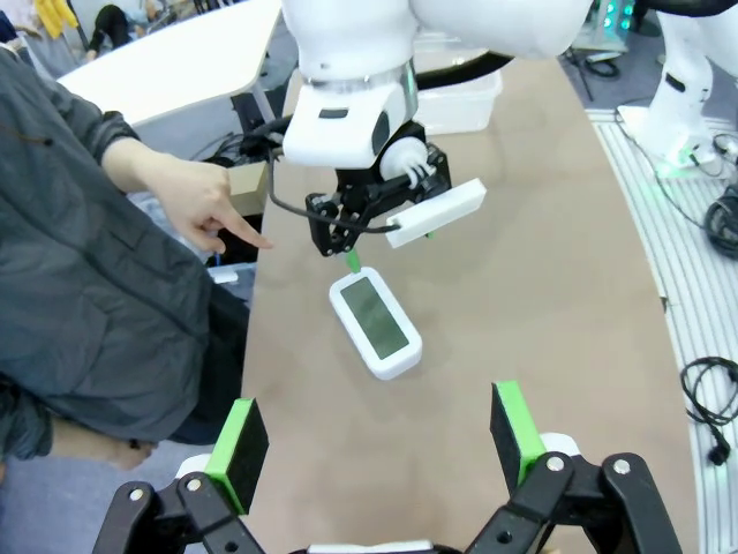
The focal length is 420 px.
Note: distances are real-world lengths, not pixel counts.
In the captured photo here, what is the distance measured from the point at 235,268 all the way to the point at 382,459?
1.270m

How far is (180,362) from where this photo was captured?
59.5 centimetres

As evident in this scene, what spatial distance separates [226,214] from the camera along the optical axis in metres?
0.441

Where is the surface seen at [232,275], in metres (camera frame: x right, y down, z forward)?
(-0.550, -0.031, 1.583)

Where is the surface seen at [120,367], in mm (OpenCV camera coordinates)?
(-345, 115, 494)

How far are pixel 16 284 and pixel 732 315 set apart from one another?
3.701 ft

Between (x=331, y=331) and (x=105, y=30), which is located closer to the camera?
(x=331, y=331)

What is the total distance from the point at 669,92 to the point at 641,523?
92.0cm

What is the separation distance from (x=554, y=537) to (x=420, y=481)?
0.178m

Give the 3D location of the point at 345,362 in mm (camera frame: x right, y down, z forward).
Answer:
(-35, 103, 533)

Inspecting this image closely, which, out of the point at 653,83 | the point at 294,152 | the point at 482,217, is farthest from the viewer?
the point at 653,83

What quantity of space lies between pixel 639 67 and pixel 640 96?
1.169ft

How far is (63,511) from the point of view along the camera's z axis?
1296 millimetres

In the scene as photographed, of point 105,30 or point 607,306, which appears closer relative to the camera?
point 607,306

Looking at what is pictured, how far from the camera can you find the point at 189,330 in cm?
63.0

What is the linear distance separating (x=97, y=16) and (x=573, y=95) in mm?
4036

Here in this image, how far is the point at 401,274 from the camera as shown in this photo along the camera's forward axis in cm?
58.3

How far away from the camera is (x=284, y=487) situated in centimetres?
46.6

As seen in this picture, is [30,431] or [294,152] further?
[30,431]

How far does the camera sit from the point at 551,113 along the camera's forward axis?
0.697 metres

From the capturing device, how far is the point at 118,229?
49.4cm

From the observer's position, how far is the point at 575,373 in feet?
1.586

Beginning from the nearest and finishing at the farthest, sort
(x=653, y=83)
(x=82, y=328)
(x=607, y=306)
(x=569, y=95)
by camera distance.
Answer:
1. (x=82, y=328)
2. (x=607, y=306)
3. (x=569, y=95)
4. (x=653, y=83)
